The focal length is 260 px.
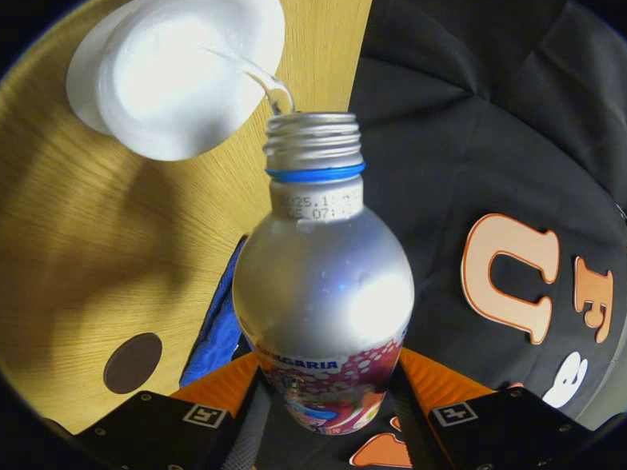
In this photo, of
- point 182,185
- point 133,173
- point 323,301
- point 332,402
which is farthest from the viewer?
point 182,185

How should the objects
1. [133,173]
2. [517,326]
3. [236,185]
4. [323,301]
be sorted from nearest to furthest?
1. [323,301]
2. [133,173]
3. [236,185]
4. [517,326]

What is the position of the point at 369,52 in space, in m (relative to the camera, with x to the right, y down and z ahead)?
(0.120, -0.473, 0.431)

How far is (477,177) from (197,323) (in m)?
0.56

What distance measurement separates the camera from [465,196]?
0.44 metres

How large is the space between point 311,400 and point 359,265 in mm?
77

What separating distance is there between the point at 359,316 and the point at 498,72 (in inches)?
25.83

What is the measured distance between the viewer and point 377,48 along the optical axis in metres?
0.42

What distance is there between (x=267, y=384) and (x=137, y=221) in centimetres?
13.6

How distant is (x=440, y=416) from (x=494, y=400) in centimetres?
2.3

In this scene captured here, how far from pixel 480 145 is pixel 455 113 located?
9.1 centimetres

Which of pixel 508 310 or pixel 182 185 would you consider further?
pixel 508 310

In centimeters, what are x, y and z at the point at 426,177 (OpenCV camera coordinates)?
(22.3, -12.9, 46.2)

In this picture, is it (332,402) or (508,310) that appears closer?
(332,402)

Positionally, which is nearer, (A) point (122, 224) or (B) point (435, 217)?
(A) point (122, 224)

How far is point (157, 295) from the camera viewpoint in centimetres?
19.3

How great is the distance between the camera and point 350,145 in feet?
0.22

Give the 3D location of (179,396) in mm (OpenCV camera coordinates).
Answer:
(-58, 77, 75)

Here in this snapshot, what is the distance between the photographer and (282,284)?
0.07 m

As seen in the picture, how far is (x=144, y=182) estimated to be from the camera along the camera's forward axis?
13.0cm

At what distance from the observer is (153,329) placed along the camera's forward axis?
20.0 centimetres

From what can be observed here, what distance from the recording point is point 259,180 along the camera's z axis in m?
0.28

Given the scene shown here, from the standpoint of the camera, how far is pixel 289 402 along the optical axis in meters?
0.10
